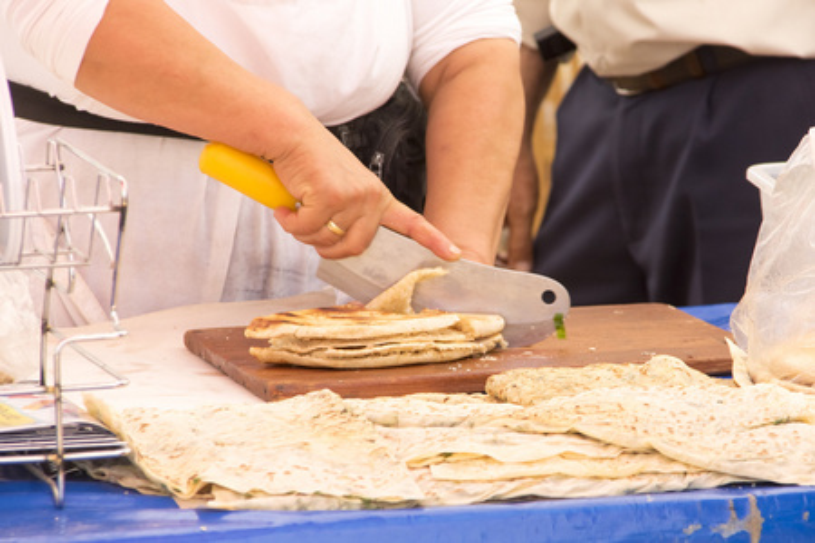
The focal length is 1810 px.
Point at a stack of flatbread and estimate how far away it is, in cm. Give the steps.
Position in the image: (375, 333)
Edge pixels: (247, 335), (502, 326)
Apparent size = sqrt((502 - 247)^2 + (335 - 326)^2) = 255 px
Physical size ≈ 20.3 cm
Distance = focal length * physical size / apparent size = 1810 * 20.3 / 255 = 144.1 cm
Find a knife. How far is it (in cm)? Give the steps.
Position in the image: (406, 256)
Edge pixels: (200, 165), (558, 328)
Apparent size = sqrt((558 - 200)^2 + (328 - 165)^2) = 393 px
Physical size ≈ 33.0 cm
Distance = focal length * physical size / apparent size = 1810 * 33.0 / 393 = 152.0 cm
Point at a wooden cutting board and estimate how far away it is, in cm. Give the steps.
Position in the image: (473, 375)
Edge pixels: (196, 353), (723, 337)
Apparent size = sqrt((723 - 196)^2 + (353 - 337)^2) = 527 px
Physical size ≈ 43.7 cm
Distance = focal length * physical size / apparent size = 1810 * 43.7 / 527 = 150.1 cm
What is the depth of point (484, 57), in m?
1.746
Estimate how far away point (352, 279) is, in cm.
154.0
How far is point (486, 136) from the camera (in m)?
1.704
